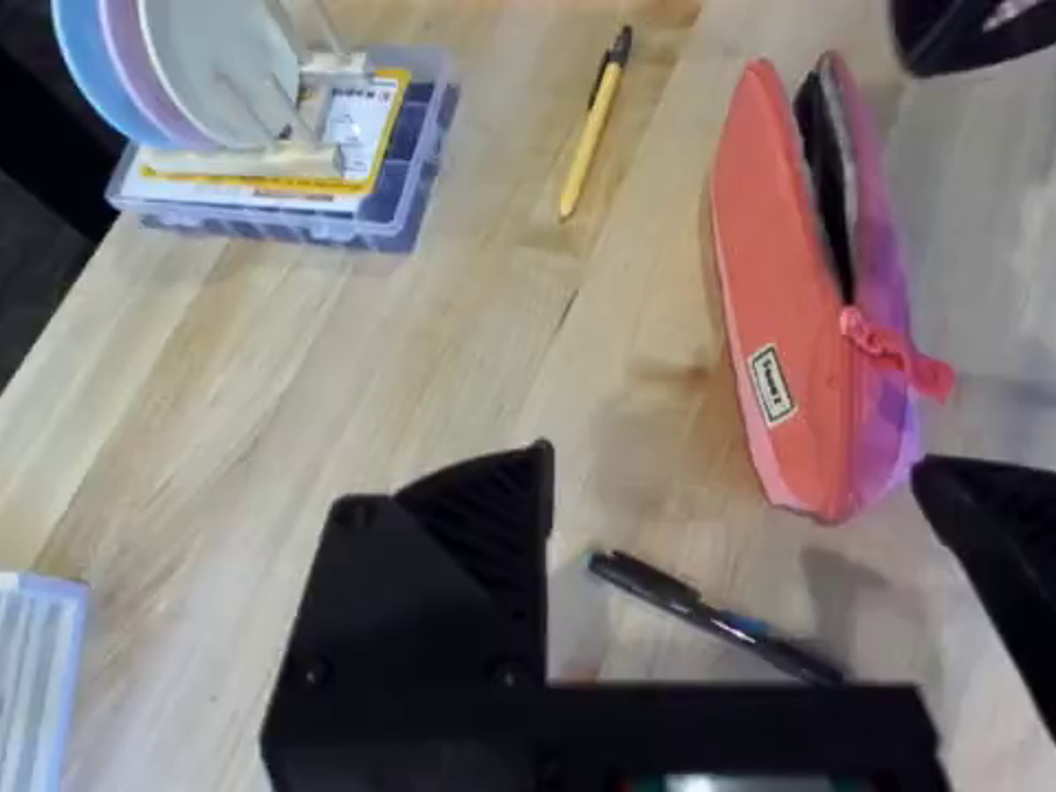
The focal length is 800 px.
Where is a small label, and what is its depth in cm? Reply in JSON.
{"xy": [773, 394], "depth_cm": 37.9}
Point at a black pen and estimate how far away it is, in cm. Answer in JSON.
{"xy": [617, 568], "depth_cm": 39.4}
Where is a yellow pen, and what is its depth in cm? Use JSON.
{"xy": [617, 56], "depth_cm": 51.3}
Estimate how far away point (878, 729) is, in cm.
9.1
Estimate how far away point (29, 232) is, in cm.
166.6
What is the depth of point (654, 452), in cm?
42.3
